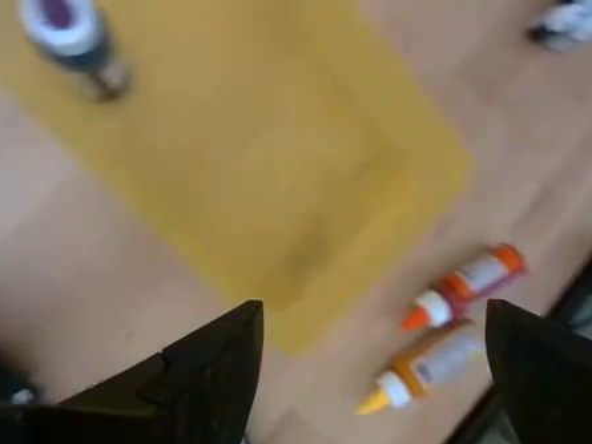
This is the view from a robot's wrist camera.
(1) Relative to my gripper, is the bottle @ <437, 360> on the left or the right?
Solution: Right.
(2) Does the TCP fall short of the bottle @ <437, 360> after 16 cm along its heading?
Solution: Yes.
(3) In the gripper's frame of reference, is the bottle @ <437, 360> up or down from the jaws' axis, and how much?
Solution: Down: 15.1 cm.
